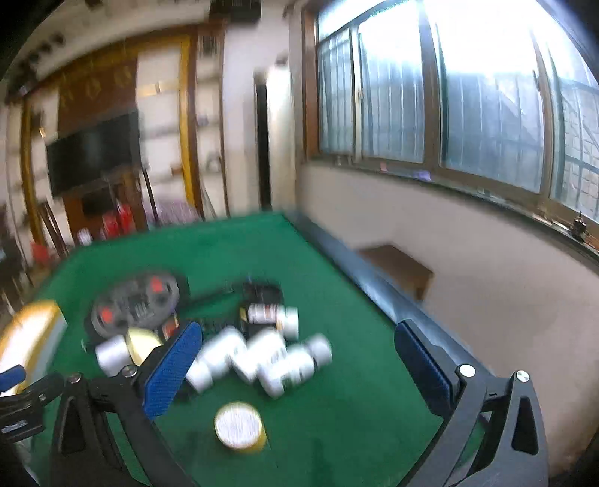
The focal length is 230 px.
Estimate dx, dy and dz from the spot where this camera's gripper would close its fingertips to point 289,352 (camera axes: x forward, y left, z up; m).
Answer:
(0.095, 0.011, -0.068)

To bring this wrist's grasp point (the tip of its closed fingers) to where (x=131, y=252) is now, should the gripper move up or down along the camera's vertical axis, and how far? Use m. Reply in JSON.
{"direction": "up", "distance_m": 0.037}

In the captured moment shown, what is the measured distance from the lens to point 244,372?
0.699 ft

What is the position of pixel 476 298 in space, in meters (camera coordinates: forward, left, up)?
(0.766, -0.777, -0.199)

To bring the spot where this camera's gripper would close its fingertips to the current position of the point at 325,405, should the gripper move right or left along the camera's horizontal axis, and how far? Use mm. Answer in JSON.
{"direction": "right", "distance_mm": 27}

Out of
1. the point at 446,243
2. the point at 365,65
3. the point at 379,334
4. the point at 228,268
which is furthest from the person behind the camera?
the point at 365,65

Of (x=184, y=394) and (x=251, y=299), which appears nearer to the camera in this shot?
(x=184, y=394)

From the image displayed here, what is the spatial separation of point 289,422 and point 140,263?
0.495 metres

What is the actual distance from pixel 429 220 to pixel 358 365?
963 mm

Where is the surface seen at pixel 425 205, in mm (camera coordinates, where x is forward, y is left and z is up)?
(980, -615, 229)

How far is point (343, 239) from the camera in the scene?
1676 mm

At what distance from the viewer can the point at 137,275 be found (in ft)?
1.374

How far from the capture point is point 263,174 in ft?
6.366

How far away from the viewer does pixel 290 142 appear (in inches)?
73.73

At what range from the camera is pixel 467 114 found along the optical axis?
70.0 cm

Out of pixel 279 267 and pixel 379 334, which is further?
pixel 279 267

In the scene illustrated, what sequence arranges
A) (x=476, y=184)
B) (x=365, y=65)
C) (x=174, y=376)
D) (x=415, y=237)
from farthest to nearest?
(x=365, y=65), (x=415, y=237), (x=476, y=184), (x=174, y=376)

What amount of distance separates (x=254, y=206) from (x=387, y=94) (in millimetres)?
1680

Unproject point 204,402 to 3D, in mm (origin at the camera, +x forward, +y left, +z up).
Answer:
(190, 99, -159)

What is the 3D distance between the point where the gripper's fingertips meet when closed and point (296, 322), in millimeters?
152

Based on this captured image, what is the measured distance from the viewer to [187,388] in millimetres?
203

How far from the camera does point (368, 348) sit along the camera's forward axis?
0.263 metres

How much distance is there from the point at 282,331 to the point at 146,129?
2400 mm

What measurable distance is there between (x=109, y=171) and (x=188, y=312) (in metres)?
2.239

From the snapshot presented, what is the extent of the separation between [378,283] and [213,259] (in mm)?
349

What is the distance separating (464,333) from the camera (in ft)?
2.691
